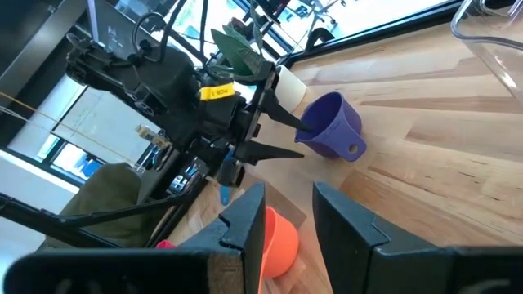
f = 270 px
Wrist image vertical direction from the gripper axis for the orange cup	down
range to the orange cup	29.9 centimeters
